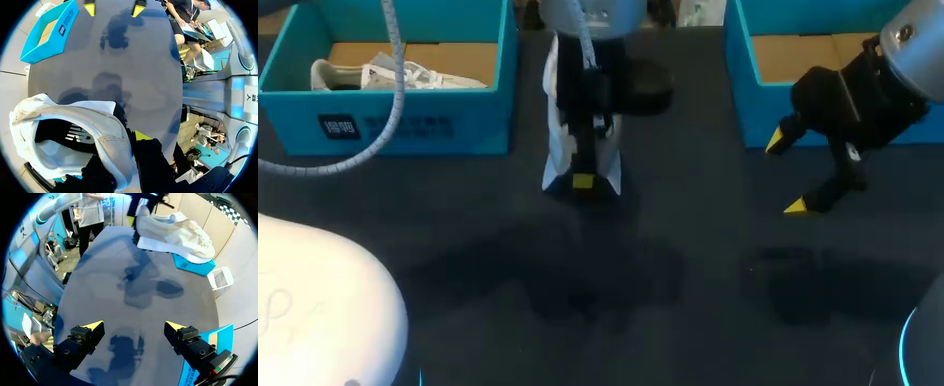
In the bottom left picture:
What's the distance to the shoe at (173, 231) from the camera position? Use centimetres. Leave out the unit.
14.5
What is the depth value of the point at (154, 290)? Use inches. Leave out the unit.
15.5
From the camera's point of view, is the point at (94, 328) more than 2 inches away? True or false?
true
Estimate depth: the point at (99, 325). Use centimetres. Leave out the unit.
9.4
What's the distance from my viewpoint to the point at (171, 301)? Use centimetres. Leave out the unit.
37.5
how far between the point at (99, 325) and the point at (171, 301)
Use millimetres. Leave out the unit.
358
